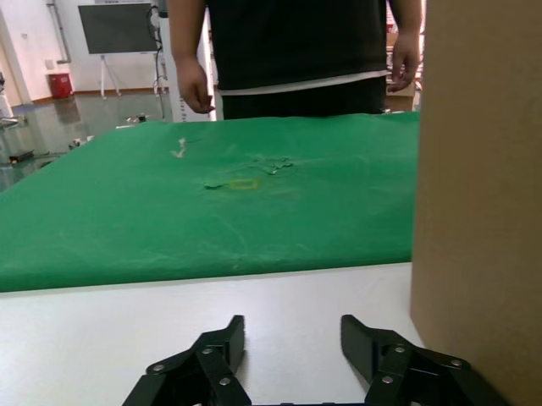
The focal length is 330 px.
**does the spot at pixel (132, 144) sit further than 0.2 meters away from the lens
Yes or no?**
yes

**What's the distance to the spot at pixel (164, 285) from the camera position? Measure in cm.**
about 24.1 centimeters

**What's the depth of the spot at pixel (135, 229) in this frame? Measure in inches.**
about 11.8 inches

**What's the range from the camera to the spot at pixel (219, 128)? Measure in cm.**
about 62.8 centimeters

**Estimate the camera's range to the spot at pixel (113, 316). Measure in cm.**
about 21.4 centimeters

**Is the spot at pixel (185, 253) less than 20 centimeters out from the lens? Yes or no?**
no

